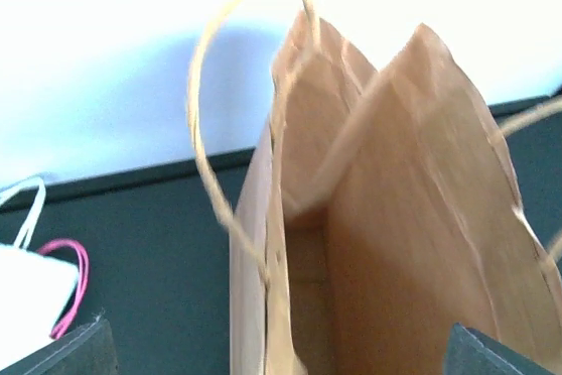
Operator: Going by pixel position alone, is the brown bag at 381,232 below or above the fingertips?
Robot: above
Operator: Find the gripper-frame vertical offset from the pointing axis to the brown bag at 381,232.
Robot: down 0.084 meters
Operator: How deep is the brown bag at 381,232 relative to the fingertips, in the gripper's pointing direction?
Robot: 0.212 meters
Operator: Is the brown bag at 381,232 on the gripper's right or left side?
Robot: right
